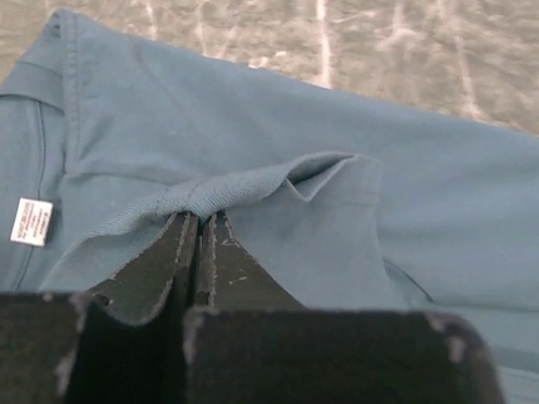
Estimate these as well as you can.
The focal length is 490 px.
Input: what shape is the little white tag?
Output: roughly rectangular
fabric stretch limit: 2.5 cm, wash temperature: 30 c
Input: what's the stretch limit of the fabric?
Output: 2.5 cm
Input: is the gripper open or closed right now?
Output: closed, pinching something
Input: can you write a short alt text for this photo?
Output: a dark gripper pinching a fold of blue fabric on a mottled grey-brown surface.
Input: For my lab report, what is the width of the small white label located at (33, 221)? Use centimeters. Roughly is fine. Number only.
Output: 2
